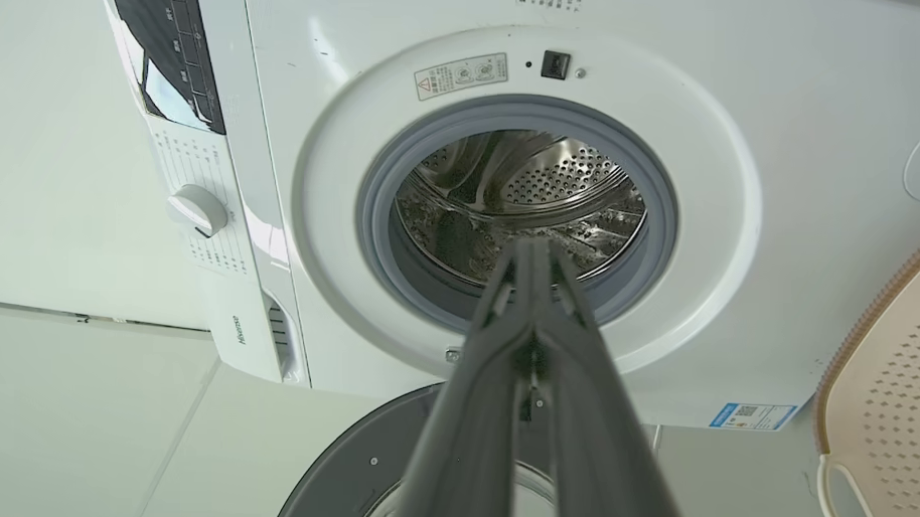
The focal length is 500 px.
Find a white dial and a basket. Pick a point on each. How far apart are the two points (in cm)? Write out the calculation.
White dial: pixel (195, 209), depth ≈ 49.8 cm
Basket: pixel (916, 436), depth ≈ 51.8 cm
Offset across the image ≈ 78.9 cm
Depth offset = 51.8 − 49.8 = 2.0 cm
Straight-line distance = √(offset across the image² + depth offset²) = √(78.9² + 2.0²) = 78.9 cm
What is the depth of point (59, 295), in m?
1.488
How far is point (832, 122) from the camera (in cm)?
43.6
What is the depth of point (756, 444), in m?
0.890
